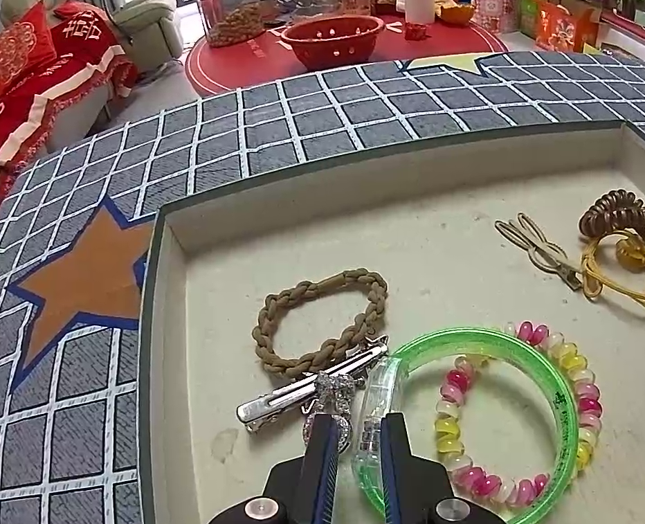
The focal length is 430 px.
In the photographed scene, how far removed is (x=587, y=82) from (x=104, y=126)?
2067 millimetres

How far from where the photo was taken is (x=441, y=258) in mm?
196

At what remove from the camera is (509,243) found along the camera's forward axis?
19.7 centimetres

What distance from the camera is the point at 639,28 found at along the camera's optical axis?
1407 mm

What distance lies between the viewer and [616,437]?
0.398ft

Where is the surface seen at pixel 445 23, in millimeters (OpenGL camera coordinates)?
(275, 580, -881)

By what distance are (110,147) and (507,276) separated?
36.8 centimetres

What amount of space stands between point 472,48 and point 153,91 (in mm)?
1915

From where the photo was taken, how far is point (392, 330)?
0.564ft

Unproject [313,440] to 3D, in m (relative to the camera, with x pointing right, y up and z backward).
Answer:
(-0.003, -0.045, -0.102)

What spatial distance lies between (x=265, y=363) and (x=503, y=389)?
9.3 centimetres

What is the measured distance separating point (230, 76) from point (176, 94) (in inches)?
55.50

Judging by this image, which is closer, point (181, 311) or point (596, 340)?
point (596, 340)

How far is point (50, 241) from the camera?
276 mm

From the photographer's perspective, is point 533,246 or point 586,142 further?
point 586,142

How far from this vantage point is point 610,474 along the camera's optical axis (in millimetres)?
113

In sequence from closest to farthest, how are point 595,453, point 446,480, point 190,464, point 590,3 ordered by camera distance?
point 446,480
point 595,453
point 190,464
point 590,3

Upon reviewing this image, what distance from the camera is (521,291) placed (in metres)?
0.18

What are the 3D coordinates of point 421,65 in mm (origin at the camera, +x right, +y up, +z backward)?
(94, 199, -388)

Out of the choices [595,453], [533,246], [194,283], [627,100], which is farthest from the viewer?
[627,100]

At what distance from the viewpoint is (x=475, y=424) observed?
0.447ft

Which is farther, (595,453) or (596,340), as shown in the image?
(596,340)

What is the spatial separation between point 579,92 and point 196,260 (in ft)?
1.17
